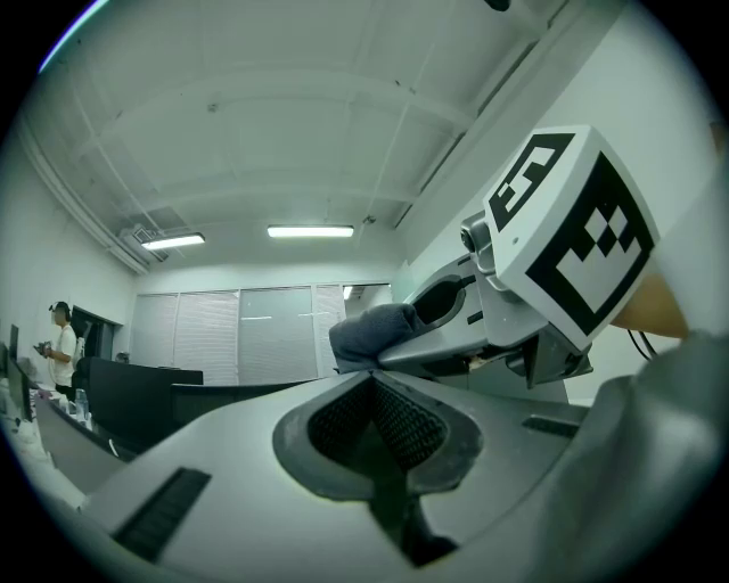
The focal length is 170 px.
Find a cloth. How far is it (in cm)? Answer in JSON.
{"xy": [377, 334], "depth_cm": 13.5}
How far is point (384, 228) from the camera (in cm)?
363.2
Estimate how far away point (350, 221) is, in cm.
319.5
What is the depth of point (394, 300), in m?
3.041
